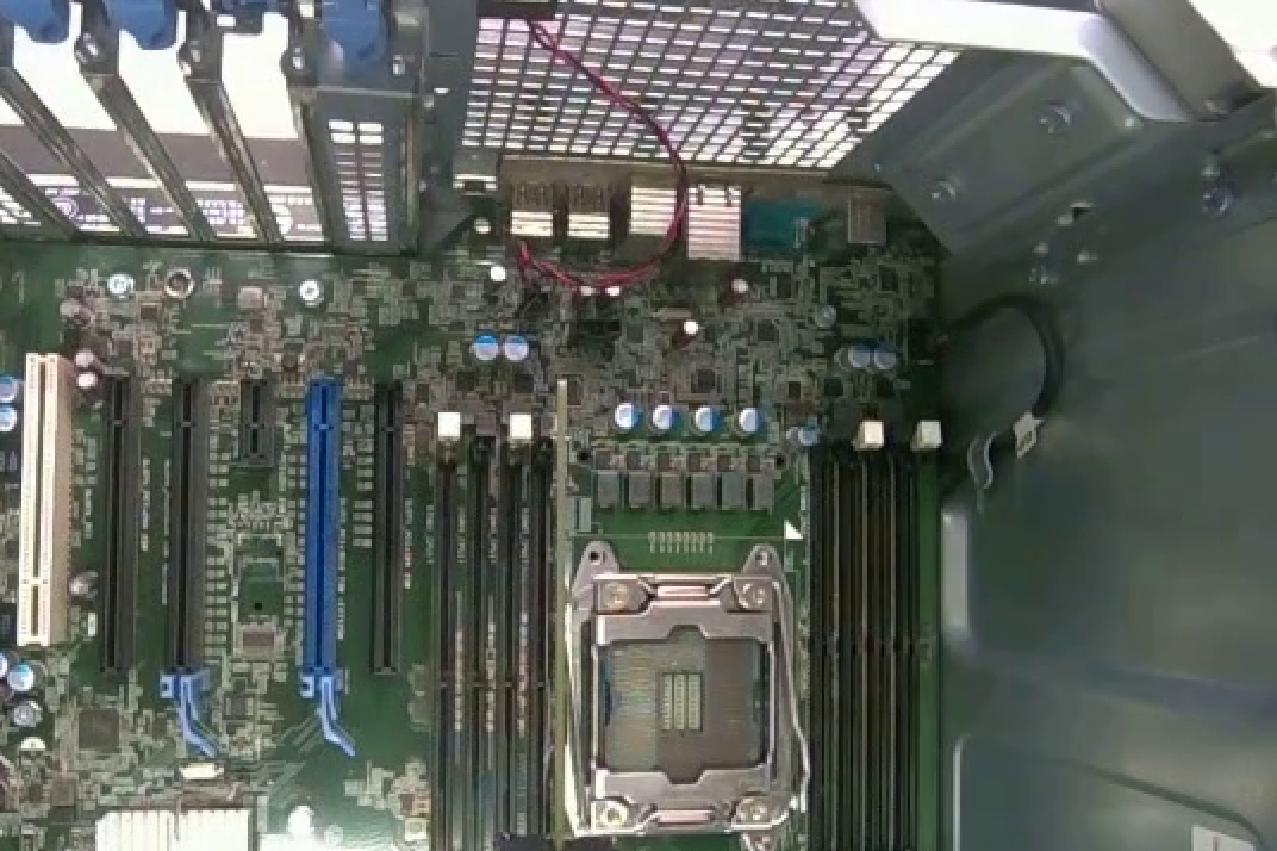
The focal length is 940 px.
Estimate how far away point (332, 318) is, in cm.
29.6
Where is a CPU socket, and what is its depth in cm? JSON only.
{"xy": [687, 709], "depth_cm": 30.1}
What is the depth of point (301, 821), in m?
0.29
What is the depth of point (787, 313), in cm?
31.3
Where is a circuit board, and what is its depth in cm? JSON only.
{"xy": [246, 327], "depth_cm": 29.3}
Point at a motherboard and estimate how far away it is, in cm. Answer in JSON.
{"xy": [358, 568], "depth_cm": 29.3}
